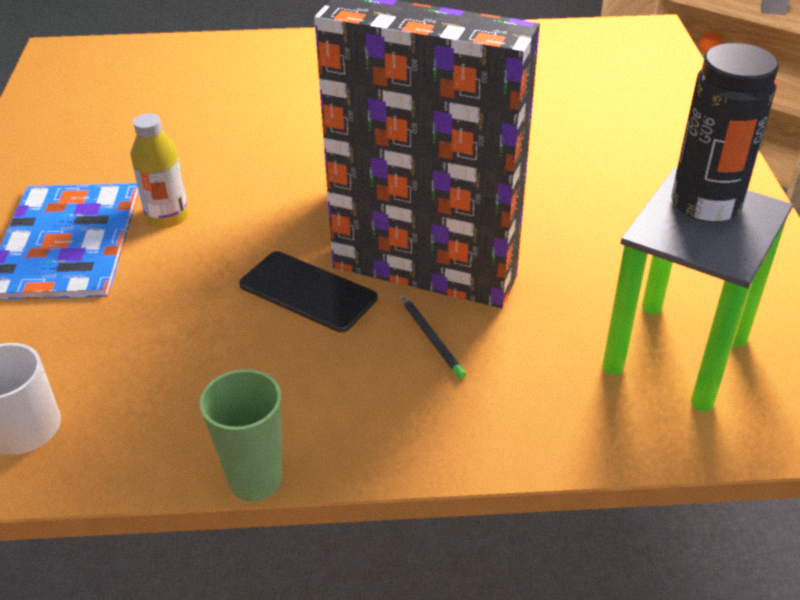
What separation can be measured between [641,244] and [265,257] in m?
0.444

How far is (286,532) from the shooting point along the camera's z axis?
71.23 inches

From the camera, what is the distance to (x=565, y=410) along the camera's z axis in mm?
936

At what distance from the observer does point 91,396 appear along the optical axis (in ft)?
3.139

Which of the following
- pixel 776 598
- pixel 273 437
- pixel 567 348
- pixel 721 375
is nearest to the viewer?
pixel 273 437

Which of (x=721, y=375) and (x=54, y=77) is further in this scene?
(x=54, y=77)

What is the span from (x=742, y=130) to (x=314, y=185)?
1.883 ft

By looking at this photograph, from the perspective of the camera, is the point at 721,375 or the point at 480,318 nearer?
the point at 721,375

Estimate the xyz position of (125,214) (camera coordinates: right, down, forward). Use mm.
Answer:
(-331, -103, 1163)

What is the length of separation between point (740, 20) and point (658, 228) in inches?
80.97

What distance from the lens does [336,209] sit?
1.040 meters

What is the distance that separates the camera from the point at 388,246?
3.436 feet

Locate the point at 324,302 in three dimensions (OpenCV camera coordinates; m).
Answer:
(-0.082, 0.003, 1.045)

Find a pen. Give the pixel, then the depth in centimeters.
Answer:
(434,339), 99.9 centimeters

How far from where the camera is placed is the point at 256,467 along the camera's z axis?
0.823 m

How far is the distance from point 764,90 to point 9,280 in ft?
2.629

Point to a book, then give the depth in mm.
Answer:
(66,241), 1125 mm

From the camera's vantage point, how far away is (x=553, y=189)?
3.973 ft

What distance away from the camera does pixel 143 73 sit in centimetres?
144.5
